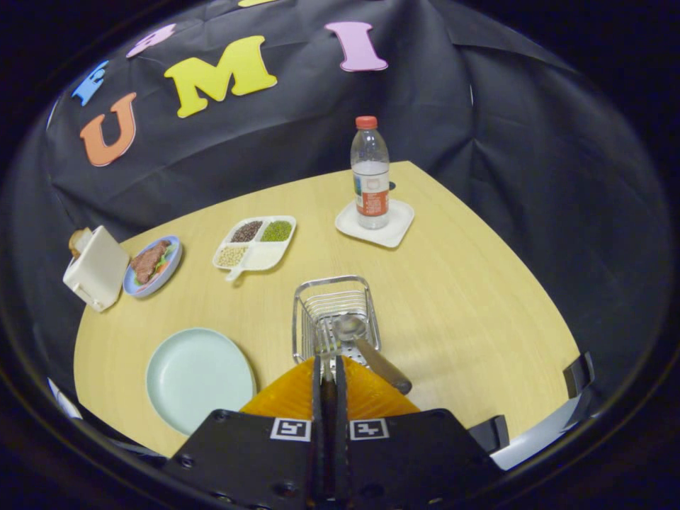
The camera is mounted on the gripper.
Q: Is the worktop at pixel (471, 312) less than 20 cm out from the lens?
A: no
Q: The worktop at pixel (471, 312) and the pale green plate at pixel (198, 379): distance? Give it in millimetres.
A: about 397 mm
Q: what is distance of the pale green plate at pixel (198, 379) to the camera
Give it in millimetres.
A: about 223 mm
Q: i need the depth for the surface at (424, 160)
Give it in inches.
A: about 29.4 in
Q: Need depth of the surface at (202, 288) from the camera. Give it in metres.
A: about 0.363 m
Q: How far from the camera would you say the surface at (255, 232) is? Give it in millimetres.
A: about 453 mm
